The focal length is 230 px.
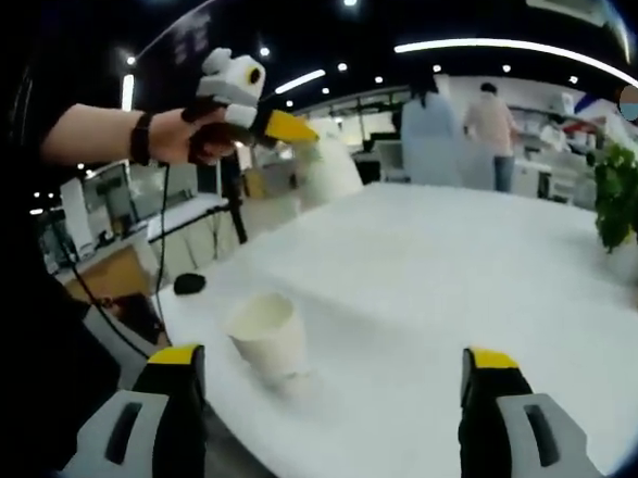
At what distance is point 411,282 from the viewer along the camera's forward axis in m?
0.383

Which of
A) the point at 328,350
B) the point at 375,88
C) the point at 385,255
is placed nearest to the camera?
the point at 328,350

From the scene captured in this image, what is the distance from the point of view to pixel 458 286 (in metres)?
0.344

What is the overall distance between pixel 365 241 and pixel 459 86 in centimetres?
518.9

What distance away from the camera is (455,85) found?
346.9 cm

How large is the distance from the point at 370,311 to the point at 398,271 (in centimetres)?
12.7

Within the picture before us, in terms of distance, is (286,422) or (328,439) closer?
(328,439)

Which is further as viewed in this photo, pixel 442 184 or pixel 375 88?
pixel 375 88

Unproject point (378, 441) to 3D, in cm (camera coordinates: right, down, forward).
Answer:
(5.5, 19.5, 15.2)

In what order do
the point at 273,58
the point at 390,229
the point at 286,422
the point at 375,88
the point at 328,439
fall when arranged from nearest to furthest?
the point at 328,439
the point at 286,422
the point at 390,229
the point at 273,58
the point at 375,88

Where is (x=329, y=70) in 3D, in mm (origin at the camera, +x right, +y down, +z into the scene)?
(173, -3570, 3911)

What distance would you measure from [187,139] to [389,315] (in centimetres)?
38.0

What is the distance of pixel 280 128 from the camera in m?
0.195

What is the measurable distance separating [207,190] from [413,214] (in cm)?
68.9

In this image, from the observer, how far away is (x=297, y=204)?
4.402 metres

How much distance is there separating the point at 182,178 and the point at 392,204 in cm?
600.2

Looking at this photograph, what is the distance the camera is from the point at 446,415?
15.6 centimetres

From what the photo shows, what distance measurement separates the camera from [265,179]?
5208mm

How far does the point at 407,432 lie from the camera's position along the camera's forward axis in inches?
6.04

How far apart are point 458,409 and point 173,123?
0.455 m

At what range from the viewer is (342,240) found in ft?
1.979

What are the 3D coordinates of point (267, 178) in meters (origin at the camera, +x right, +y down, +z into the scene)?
(-1.208, -1.422, 5.227)

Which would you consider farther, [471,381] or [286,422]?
[286,422]
